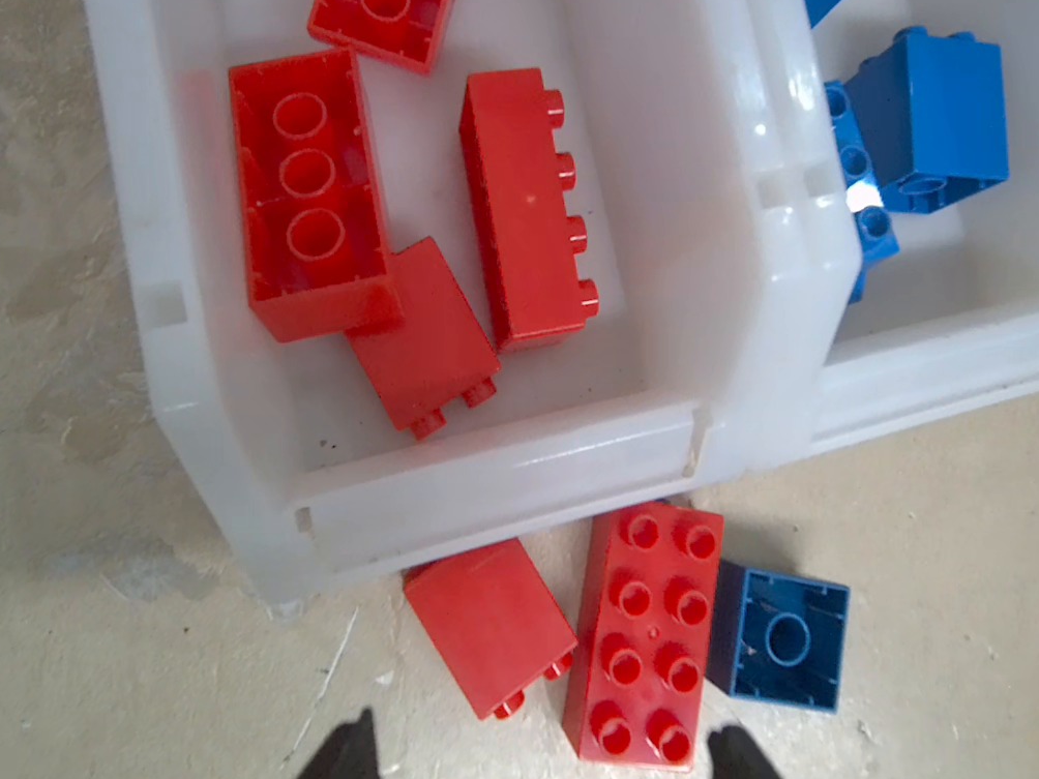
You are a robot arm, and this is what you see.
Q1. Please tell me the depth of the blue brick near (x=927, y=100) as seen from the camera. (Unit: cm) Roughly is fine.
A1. The camera is 20 centimeters from the blue brick near (x=927, y=100).

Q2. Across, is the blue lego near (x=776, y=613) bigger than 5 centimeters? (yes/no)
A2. No.

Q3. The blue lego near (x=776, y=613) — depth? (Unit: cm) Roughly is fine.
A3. Looks like 19 centimeters.

